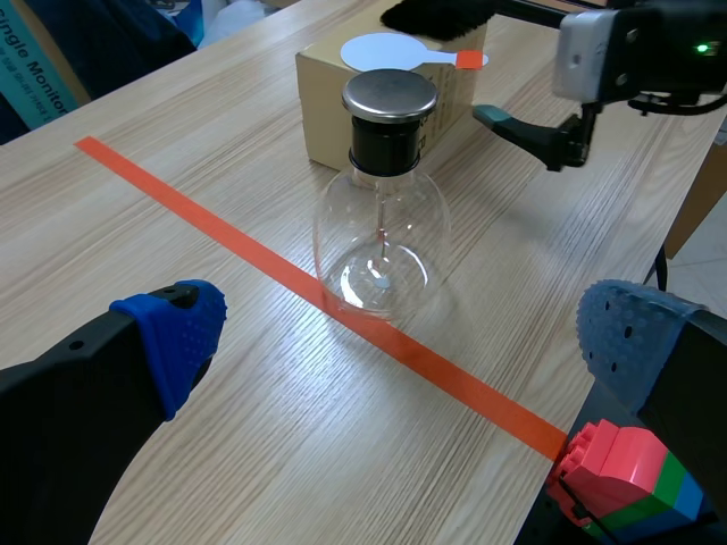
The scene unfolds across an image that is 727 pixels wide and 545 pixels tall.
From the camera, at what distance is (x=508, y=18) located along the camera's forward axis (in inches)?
24.01

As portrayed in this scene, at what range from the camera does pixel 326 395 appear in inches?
11.26

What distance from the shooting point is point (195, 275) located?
13.65 inches

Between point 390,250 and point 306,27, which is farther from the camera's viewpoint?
point 306,27

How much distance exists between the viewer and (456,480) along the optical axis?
0.833 feet

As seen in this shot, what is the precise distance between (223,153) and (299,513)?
338 millimetres

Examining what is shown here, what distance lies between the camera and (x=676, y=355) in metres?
0.081

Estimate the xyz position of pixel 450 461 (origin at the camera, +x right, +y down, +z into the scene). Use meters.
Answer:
(0.048, 0.105, 0.260)

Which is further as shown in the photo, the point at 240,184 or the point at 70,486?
the point at 240,184

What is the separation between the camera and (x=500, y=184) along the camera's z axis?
1.335ft

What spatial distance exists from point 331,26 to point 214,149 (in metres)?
0.288

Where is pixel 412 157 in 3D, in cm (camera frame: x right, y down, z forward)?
(2.5, -6.8, 24.4)

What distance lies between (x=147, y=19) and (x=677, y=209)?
2.310ft

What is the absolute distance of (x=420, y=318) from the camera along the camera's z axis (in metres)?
0.321

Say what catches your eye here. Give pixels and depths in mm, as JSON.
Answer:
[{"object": "flask", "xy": [381, 227], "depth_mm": 271}, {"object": "coloured toy-brick block", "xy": [631, 470], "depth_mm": 217}]

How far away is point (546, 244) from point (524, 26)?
0.397 metres

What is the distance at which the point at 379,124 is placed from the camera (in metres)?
0.221
